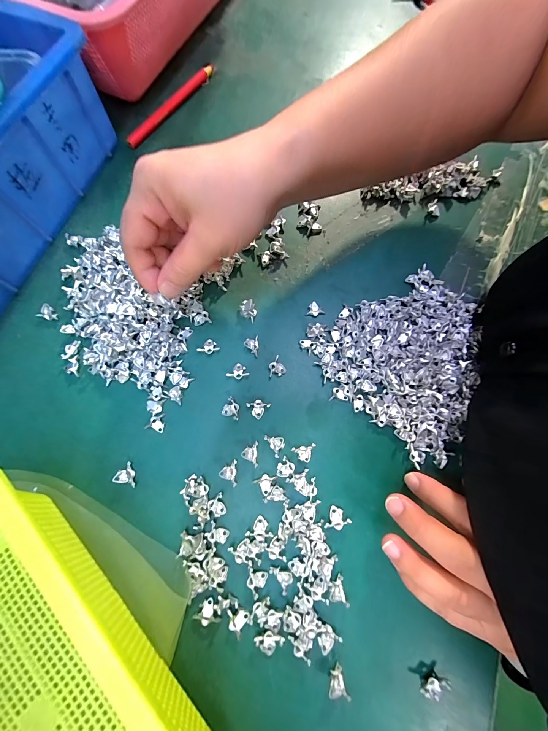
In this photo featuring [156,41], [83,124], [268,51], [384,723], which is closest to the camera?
[384,723]

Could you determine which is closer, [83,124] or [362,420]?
[362,420]

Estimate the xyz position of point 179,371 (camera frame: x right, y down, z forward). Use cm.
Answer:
(-7.6, 0.4, 22.6)

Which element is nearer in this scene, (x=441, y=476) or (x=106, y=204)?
(x=441, y=476)

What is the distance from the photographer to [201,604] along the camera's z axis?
0.185 metres

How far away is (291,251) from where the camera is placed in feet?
0.864

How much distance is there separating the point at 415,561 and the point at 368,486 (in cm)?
5.3

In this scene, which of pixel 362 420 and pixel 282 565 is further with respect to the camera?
pixel 362 420

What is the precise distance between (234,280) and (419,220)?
0.191m

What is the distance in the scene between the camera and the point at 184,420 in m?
0.220

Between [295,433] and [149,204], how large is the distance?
178 mm

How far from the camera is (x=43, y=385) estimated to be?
22.6 cm

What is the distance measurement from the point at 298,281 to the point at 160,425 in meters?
0.168

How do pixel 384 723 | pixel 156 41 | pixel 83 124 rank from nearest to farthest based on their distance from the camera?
pixel 384 723 → pixel 83 124 → pixel 156 41

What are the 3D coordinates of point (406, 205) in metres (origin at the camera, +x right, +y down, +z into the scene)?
(0.131, -0.158, 0.279)

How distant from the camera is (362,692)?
175 millimetres

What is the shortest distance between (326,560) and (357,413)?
10.4 cm

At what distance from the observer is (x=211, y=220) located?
0.159m

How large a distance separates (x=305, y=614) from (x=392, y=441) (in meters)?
0.130

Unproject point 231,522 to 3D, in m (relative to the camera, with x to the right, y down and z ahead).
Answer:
(-0.030, 0.111, 0.200)

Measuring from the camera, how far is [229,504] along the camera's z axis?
203mm

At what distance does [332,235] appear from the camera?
26.9 cm

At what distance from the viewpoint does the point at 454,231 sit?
0.273 metres
